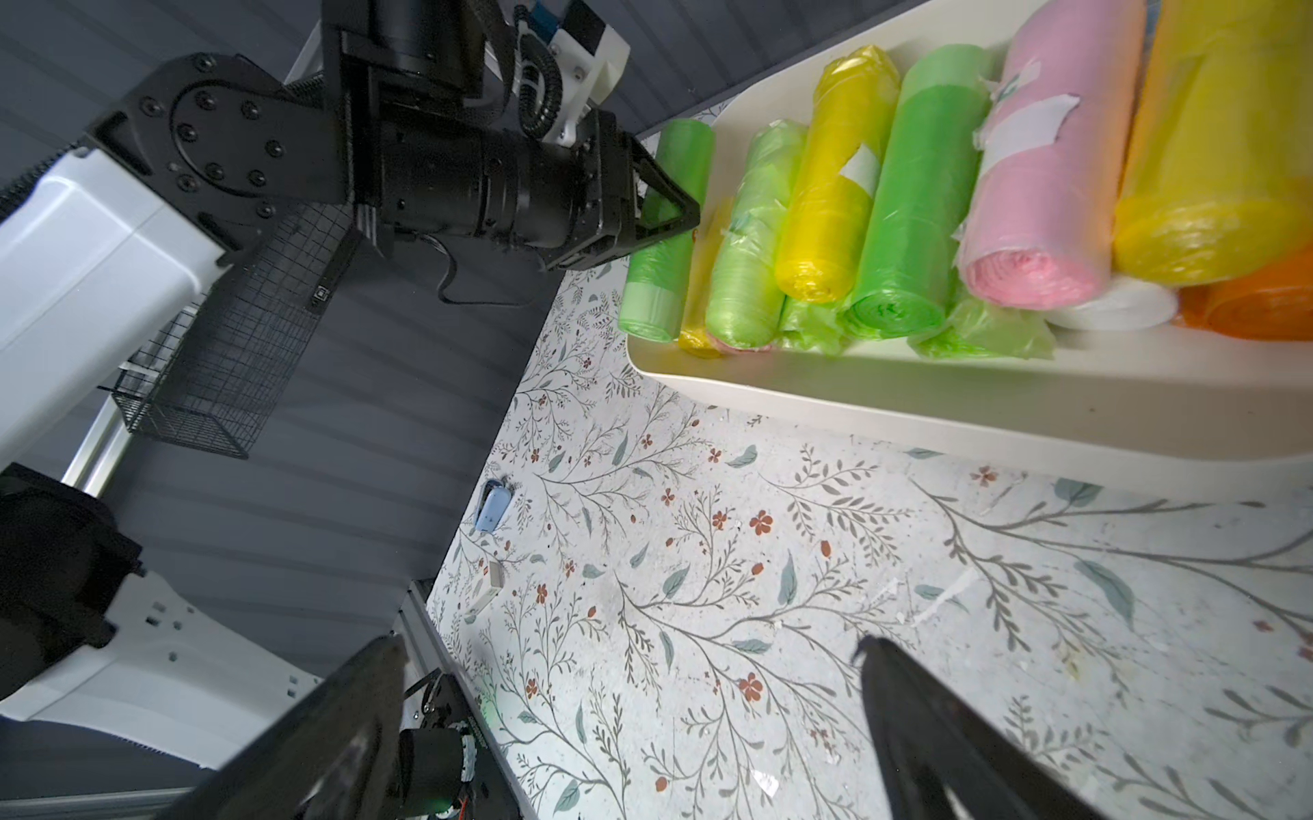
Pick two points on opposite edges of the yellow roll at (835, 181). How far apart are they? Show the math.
True size ≈ 15.2 cm
Endpoints: (808, 301), (867, 47)
Apparent size = √((867 - 808)² + (301 - 47)²) = 261 px
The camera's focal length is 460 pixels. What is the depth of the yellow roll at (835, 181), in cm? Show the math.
Depth = focal length · true size / apparent size = 460 · 15.2 / 261 = 26.8 cm
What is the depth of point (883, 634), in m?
0.250
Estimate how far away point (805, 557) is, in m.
0.295
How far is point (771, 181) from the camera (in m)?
0.306
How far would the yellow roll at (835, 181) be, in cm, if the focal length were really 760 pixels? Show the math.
Depth = focal length · true size / apparent size = 760 · 15.2 / 261 = 44.3 cm
